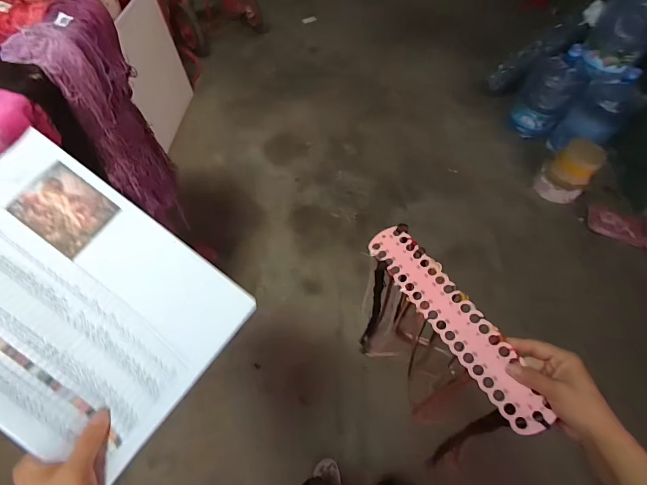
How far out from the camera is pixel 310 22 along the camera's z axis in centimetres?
239.7

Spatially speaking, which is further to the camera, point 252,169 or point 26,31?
point 252,169

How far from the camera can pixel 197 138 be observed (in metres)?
1.952

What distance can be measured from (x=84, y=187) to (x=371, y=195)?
1.521 metres

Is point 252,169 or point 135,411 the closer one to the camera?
point 135,411

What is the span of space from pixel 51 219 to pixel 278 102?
1856 mm

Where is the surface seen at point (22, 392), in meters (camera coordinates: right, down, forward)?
(-0.260, 0.130, 0.309)

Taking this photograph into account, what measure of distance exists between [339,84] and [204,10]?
40.51 inches

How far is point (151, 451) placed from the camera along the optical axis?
1178 millimetres

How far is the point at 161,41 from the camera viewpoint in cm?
171.6

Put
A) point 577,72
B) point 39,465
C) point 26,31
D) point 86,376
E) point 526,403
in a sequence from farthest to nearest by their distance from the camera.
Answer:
point 577,72 → point 26,31 → point 526,403 → point 86,376 → point 39,465

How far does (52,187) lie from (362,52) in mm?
2236

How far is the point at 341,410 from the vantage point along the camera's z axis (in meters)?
1.221

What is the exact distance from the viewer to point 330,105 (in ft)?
6.384

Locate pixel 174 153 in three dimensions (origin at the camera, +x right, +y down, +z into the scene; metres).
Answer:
(-0.788, -0.473, 1.887)

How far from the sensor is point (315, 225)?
1.679m

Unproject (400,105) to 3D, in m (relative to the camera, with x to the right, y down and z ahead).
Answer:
(0.469, -0.840, 2.188)

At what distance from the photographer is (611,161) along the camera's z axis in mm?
1793

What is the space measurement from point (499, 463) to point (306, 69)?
2.191 m

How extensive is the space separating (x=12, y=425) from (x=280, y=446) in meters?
1.049

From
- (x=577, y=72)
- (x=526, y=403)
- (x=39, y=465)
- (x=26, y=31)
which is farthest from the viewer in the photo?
(x=577, y=72)

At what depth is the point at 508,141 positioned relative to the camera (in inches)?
77.78

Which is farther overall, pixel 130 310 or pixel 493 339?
pixel 493 339
